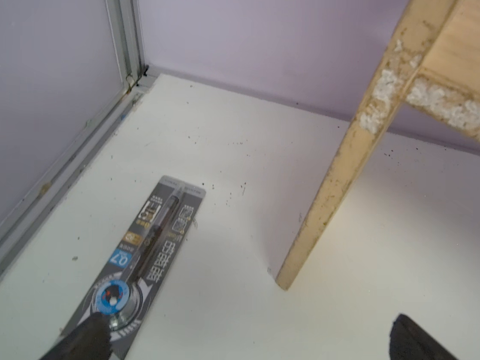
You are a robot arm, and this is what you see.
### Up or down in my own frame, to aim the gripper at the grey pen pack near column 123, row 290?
Down.

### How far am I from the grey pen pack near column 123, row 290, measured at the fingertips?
Approximately 193 millimetres.

